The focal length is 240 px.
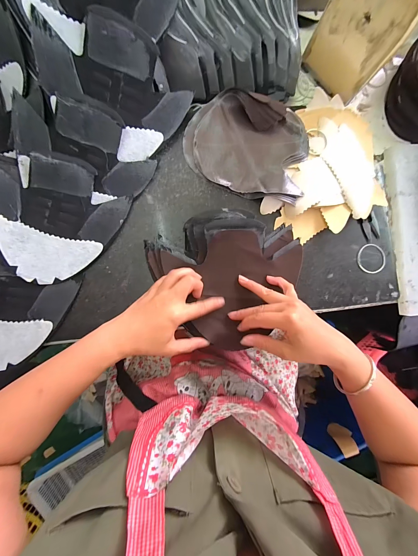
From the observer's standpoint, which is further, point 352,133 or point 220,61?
point 352,133

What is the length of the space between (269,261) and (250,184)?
0.420 ft

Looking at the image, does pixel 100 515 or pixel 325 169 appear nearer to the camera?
pixel 100 515

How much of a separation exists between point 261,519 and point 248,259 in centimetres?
27.5

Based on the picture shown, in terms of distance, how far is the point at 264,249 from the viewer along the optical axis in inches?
14.59

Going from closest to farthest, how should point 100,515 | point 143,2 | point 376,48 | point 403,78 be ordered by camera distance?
1. point 100,515
2. point 143,2
3. point 376,48
4. point 403,78

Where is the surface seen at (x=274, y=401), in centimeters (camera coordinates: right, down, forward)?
(10.5, 19.6, 38.9)

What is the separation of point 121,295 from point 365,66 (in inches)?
19.78

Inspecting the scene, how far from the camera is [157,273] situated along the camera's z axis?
36.0 cm

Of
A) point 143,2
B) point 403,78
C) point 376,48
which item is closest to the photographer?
point 143,2

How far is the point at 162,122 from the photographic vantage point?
1.219ft

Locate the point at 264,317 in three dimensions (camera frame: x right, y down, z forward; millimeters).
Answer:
(71, 51, 313)

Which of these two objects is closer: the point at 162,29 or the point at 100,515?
the point at 100,515

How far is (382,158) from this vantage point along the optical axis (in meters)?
0.439

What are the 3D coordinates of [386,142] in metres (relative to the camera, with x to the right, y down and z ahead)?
(0.316, -0.242, 0.437)

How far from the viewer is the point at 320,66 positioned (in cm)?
40.7

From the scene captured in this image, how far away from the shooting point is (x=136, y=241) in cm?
38.1

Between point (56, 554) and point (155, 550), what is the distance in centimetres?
7.0

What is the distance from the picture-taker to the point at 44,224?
1.178 feet

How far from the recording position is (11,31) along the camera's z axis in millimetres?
304

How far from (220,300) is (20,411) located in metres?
0.261

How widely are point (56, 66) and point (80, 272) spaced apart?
0.892ft

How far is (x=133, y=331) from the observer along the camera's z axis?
0.299m
